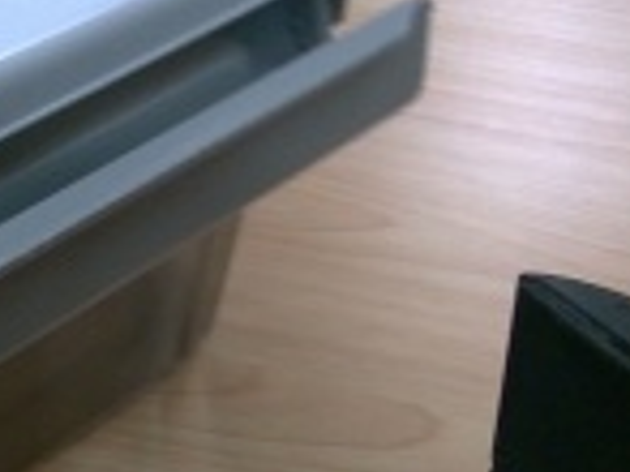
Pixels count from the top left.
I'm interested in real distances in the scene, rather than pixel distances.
The straight-line distance between the point at [392, 371] and the point at [542, 203] is 3.1 inches.
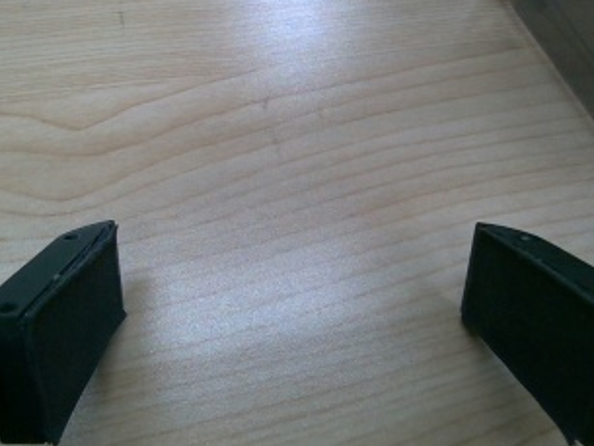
The straight-line distance between the counter at [232, 106] and the point at [554, 337] is 4.0 inches.
